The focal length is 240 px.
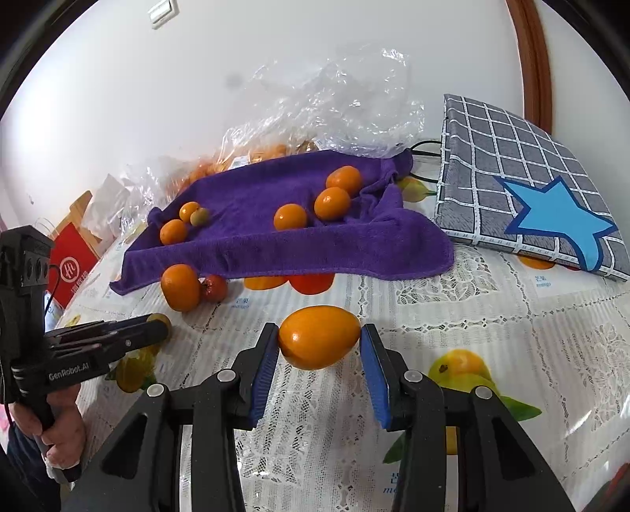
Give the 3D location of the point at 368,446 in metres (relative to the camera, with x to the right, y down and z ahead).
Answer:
(0.024, 0.088, 0.095)

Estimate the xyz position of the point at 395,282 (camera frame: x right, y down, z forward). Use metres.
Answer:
(0.056, 0.010, 0.173)

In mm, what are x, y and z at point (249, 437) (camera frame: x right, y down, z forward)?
(-40, 95, 109)

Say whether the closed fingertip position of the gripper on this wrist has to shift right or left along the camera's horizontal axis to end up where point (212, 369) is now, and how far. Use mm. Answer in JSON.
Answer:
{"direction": "left", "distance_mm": 77}

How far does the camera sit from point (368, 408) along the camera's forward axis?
0.113 m

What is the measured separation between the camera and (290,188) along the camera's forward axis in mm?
320

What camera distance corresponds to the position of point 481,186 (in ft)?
0.690

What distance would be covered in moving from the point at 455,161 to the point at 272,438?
305 millimetres

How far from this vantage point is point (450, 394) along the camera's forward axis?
66mm

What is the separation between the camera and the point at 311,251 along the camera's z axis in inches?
7.33

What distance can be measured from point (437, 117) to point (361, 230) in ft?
1.414

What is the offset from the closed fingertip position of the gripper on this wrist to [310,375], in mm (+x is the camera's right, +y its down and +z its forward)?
(-7, 27, 6)

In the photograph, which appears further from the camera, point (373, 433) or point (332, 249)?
point (332, 249)

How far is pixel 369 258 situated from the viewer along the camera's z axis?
0.174 m

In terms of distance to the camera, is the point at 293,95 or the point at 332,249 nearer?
the point at 332,249

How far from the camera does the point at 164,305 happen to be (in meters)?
0.212

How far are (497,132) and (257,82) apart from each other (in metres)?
0.391

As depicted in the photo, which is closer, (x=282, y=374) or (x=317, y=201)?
(x=282, y=374)

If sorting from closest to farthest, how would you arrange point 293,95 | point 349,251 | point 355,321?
point 355,321, point 349,251, point 293,95

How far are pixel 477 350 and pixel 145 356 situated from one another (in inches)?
10.10

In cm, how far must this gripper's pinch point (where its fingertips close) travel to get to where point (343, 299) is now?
4.9

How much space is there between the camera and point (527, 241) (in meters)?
0.141

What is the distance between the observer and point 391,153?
25.9 centimetres

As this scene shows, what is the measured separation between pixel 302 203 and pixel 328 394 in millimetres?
216

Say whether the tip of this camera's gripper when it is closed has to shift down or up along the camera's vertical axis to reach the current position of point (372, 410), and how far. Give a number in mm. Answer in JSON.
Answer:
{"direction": "down", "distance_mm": 39}

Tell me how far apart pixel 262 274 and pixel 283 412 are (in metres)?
0.121

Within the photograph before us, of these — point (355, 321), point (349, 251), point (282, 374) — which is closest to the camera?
point (355, 321)
